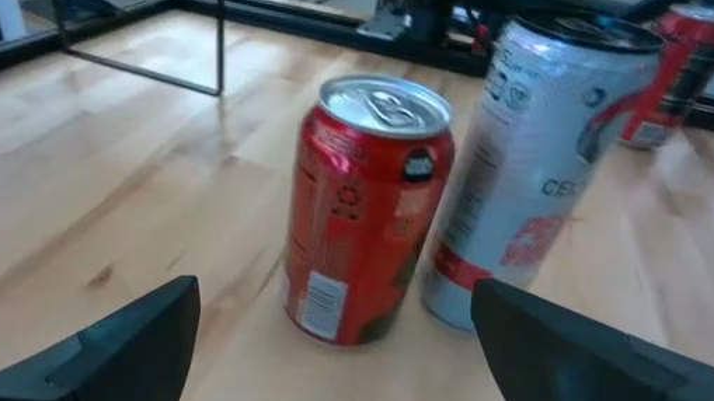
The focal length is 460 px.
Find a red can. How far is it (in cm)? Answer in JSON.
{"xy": [369, 213], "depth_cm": 17.4}
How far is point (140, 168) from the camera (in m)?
0.342
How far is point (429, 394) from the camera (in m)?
0.218
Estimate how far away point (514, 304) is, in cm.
8.9
